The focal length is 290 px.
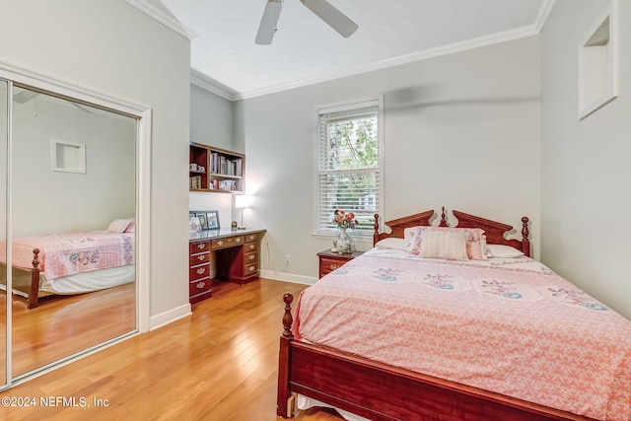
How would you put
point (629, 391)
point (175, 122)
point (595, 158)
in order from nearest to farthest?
point (629, 391), point (595, 158), point (175, 122)

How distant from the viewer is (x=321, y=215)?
411cm

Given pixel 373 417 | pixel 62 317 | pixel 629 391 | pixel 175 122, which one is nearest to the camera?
pixel 629 391

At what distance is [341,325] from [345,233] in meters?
2.11

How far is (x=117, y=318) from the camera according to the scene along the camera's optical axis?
8.23 ft

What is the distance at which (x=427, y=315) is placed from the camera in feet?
4.53

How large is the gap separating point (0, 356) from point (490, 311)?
9.51ft

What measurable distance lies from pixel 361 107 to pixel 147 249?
301 centimetres

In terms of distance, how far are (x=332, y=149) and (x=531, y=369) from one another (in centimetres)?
333

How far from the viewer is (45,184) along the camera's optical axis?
2.02 m

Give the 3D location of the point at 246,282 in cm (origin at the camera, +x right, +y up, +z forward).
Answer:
(-100, -105, 419)

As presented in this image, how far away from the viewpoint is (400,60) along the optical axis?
352 cm

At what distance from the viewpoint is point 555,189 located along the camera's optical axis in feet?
8.37

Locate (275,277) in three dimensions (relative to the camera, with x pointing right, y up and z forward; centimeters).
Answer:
(-61, -103, 439)

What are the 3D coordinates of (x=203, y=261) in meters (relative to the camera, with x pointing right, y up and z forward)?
(-1.34, -0.61, 3.43)

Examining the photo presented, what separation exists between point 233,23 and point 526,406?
138 inches

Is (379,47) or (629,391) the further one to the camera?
(379,47)

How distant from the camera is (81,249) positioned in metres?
2.28

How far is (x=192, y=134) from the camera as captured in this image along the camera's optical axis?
407 centimetres

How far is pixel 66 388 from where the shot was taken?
1.83 m

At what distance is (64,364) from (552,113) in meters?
4.51

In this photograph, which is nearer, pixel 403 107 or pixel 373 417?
pixel 373 417

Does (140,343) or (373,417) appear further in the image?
(140,343)
